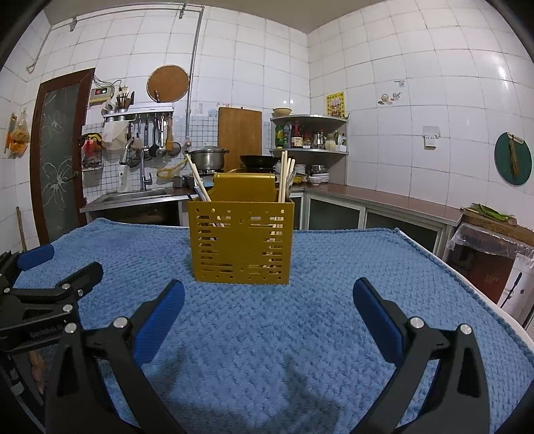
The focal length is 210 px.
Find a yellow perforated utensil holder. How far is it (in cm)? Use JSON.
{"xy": [242, 232], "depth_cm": 29.1}
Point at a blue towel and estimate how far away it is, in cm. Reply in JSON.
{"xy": [256, 359], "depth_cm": 17.4}
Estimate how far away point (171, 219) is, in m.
1.19
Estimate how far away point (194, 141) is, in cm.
156.2
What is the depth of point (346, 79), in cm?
158.8
